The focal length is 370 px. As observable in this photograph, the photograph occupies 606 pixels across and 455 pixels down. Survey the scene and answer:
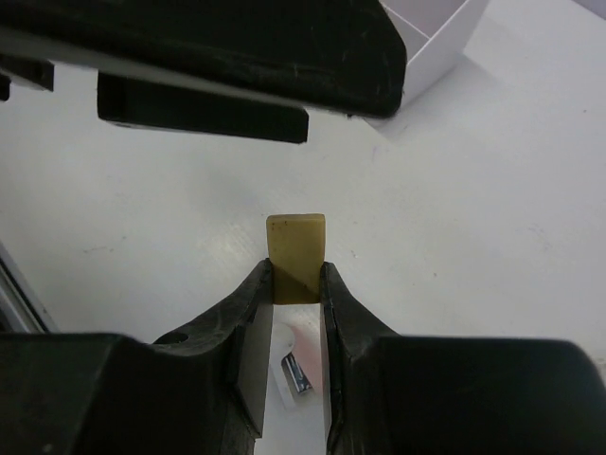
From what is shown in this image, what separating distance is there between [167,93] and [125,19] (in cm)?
9.3

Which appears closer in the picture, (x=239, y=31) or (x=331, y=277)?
(x=239, y=31)

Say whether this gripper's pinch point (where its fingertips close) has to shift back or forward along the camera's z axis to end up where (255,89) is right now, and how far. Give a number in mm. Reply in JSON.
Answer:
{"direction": "back", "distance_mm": 93}

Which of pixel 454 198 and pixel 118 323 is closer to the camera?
pixel 118 323

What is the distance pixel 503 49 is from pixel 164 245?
0.45 metres

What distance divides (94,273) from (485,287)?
0.36m

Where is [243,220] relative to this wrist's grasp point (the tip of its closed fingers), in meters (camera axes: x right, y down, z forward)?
(-0.059, -0.023, 0.208)

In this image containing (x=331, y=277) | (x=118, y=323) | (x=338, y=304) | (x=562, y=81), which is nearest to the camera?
(x=338, y=304)

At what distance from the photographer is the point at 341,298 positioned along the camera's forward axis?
0.336 feet

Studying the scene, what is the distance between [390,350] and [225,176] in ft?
1.18

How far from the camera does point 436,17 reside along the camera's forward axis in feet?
1.19

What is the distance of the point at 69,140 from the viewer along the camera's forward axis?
38.8 centimetres

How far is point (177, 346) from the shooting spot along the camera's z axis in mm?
33

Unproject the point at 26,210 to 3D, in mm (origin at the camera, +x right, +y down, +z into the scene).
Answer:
(-277, -14, 358)

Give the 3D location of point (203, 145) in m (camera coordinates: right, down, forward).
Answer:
(-0.113, -0.083, 0.388)

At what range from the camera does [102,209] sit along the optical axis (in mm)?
360

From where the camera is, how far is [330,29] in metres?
0.06

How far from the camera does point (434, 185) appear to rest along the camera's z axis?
1.231 ft

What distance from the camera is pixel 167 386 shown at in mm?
31

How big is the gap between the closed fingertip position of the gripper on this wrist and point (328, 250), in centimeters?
20.0

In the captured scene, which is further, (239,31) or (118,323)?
(118,323)

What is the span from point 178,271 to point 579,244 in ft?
1.25

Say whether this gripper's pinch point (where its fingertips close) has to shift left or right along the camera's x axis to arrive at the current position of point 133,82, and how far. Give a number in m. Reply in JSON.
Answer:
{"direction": "left", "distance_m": 0.057}

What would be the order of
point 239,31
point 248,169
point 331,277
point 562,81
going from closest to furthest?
1. point 239,31
2. point 331,277
3. point 248,169
4. point 562,81

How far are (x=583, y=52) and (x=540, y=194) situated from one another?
21.7 cm

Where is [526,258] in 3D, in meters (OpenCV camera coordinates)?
(0.204, 0.032, 0.348)

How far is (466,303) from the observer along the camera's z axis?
0.33 meters
